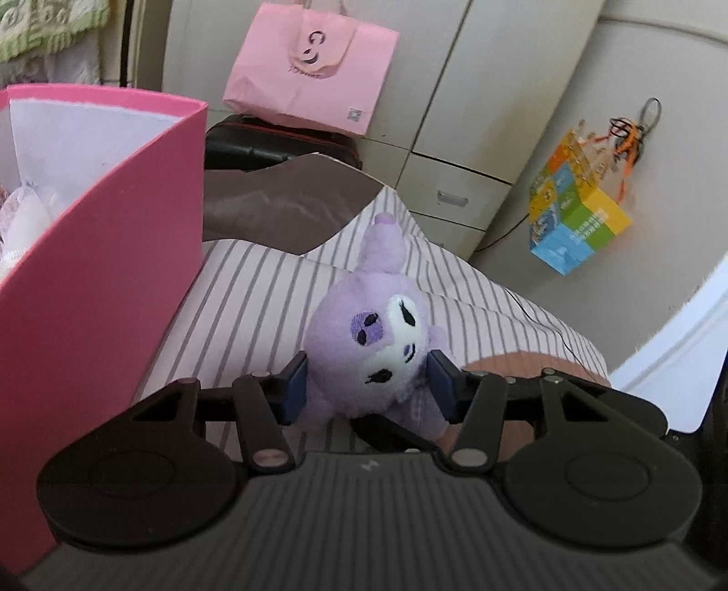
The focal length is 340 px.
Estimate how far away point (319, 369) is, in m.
0.14
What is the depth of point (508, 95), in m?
0.73
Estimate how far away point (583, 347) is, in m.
0.28
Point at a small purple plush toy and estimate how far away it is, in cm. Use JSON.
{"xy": [370, 337], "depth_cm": 13.4}
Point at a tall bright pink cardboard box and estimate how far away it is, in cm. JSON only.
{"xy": [89, 302], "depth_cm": 8.5}
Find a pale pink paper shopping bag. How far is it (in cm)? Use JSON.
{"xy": [307, 68], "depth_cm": 57.8}
